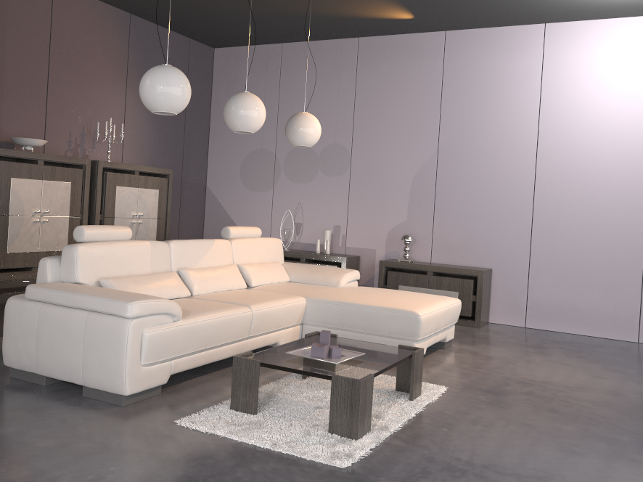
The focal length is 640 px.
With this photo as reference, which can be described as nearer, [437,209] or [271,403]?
[271,403]

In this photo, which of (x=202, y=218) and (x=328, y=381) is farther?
(x=202, y=218)

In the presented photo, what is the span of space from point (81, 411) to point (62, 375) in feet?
1.17

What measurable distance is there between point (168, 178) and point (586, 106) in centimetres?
431

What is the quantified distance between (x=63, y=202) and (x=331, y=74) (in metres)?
3.31

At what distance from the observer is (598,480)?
2.69 meters

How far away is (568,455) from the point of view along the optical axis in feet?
9.71

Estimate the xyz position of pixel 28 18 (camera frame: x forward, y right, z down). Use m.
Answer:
(5.65, -2.62, -1.99)

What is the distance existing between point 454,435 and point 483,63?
4.51 m

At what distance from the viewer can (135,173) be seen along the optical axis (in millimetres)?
6481

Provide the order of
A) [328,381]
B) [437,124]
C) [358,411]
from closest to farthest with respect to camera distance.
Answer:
1. [358,411]
2. [328,381]
3. [437,124]

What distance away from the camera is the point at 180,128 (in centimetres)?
762

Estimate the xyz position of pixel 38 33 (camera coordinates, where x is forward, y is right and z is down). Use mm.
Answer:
(5757, -2580, -1892)

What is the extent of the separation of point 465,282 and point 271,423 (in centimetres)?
358

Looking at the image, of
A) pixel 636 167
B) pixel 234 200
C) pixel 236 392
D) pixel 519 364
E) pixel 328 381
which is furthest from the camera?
pixel 234 200

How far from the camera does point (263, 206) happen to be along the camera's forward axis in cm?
777

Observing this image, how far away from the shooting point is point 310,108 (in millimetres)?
7453

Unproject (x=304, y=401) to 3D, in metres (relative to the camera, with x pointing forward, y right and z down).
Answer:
(3.47, -0.09, 0.86)

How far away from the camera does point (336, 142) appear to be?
7307 millimetres

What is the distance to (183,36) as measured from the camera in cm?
754

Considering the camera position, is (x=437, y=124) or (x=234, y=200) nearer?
(x=437, y=124)

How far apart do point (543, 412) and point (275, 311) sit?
1.78 m

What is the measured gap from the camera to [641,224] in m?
5.92
